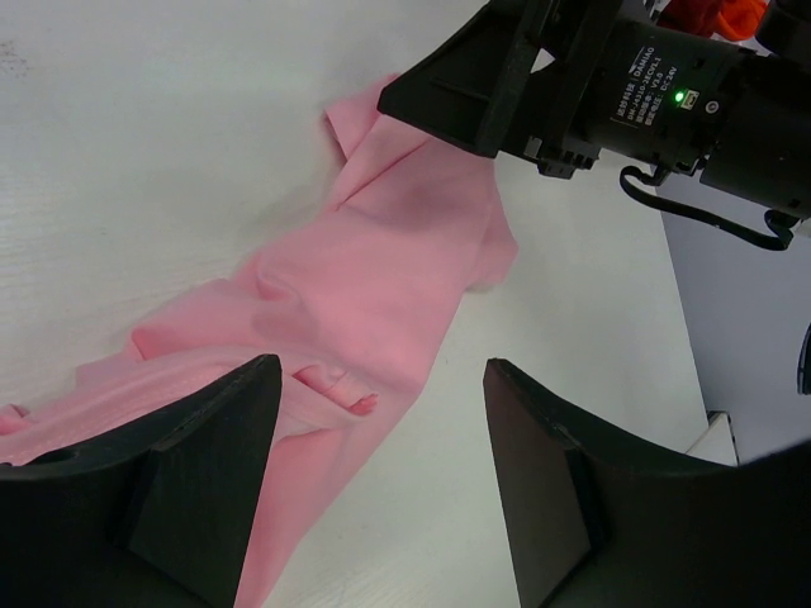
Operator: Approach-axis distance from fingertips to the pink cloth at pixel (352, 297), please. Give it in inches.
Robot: 4.5 inches ahead.
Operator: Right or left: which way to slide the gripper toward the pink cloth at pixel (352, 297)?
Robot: For the pink cloth at pixel (352, 297), it's left.
